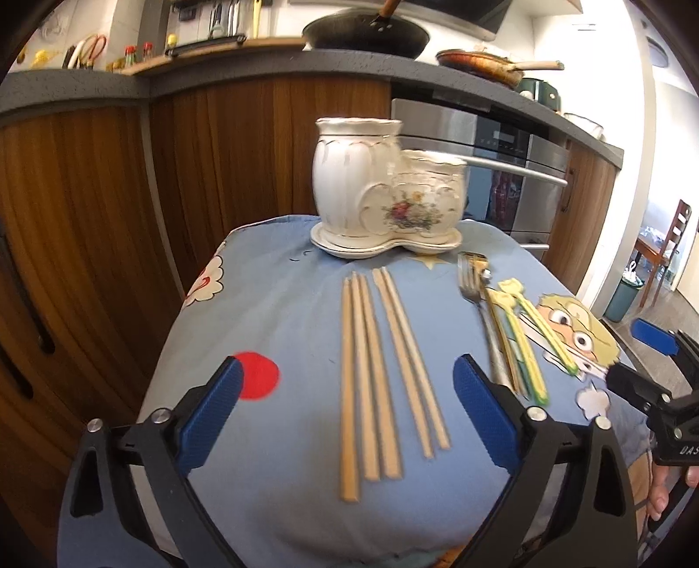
Query: What's the camera's distance to the surface at (126, 386)?
[A] 181 mm
[B] 74 mm
[C] 116 mm
[D] 285 mm
Result: D
Query: Which is more close to camera, the surface at (339, 114) or the surface at (442, 390)?
[A] the surface at (339, 114)
[B] the surface at (442, 390)
Result: B
Query: Given the surface at (557, 417) and the surface at (557, 289), return the one farther from the camera.
[A] the surface at (557, 417)
[B] the surface at (557, 289)
Result: B
Query: What's the z-distance of the surface at (535, 286) from the camera?
[A] 266 mm
[B] 158 mm
[C] 93 mm
[D] 448 mm
Result: A
Query: Distance of the surface at (162, 181) from the lens?
[A] 407 mm
[B] 96 mm
[C] 198 mm
Result: A
